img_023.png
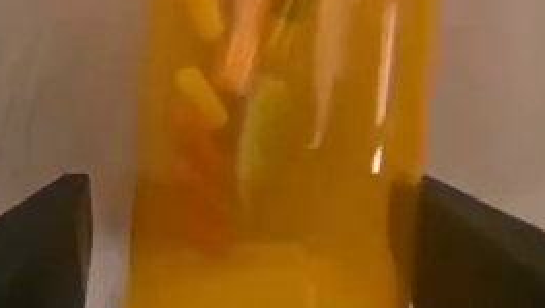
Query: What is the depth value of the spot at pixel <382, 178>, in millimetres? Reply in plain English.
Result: Estimated at 101 mm.
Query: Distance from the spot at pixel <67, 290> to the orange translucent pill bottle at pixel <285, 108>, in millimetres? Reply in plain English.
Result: That's roughly 40 mm.
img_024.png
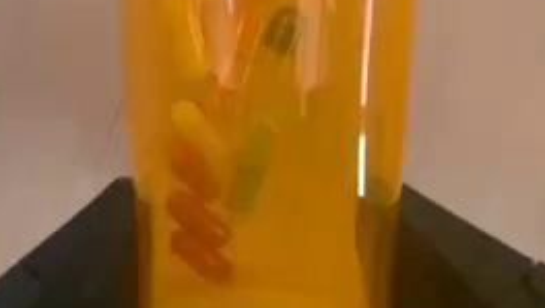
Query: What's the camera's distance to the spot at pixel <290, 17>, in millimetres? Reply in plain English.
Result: Somewhere near 81 mm.
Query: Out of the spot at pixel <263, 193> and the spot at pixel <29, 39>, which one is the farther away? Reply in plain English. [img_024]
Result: The spot at pixel <29, 39> is the farther one.
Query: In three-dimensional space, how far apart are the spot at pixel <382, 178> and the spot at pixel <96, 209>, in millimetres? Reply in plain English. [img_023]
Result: About 48 mm, straight-line.
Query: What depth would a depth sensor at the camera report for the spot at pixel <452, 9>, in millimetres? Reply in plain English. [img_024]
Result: I'd say 148 mm.
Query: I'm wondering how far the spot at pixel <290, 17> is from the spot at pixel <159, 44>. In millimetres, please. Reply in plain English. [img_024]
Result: That's roughly 17 mm.
